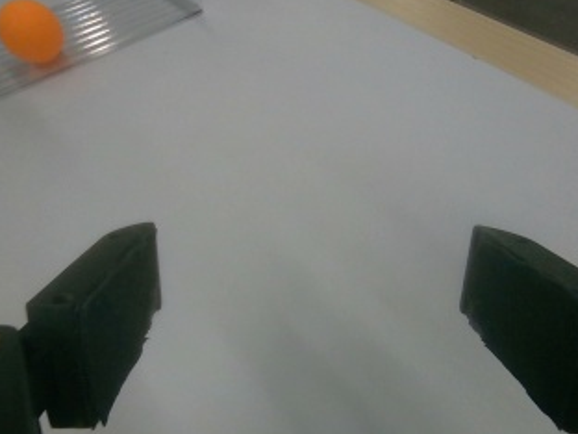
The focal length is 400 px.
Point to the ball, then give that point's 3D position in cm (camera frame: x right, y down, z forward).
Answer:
(30, 30), at (-17.6, -12.7, 26.5)

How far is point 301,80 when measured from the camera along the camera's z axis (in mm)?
282

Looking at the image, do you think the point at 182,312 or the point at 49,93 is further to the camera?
the point at 49,93

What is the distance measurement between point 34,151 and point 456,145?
0.846 feet

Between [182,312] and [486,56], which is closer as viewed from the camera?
[182,312]

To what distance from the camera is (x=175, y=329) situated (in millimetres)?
179

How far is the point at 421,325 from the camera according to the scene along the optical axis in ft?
0.598

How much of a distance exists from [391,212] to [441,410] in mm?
98

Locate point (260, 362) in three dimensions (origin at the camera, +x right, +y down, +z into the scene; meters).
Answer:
(-0.012, 0.062, 0.172)

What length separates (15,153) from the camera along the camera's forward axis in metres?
0.239

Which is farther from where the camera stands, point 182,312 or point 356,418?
point 182,312

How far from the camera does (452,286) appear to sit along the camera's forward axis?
194 millimetres

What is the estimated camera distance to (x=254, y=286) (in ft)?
0.629

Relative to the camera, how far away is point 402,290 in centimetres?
19.2

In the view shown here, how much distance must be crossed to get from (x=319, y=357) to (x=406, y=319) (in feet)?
0.142

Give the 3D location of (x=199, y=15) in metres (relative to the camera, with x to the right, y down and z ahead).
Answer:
(-0.075, -0.168, 0.331)

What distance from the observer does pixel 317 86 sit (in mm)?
279

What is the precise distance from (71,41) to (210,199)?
19.7 cm
